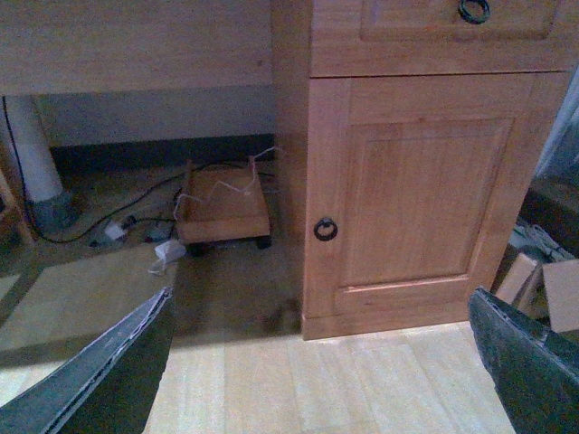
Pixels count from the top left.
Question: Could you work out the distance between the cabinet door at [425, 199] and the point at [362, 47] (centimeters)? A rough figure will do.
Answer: 28 centimeters

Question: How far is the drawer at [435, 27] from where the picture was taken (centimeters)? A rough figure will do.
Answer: 46 centimeters

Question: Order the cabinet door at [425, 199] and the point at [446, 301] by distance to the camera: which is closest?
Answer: the cabinet door at [425, 199]

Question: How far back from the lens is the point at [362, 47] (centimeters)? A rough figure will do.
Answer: 47 centimeters

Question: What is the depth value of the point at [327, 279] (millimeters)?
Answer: 660 millimeters

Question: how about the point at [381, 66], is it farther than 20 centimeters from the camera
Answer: yes

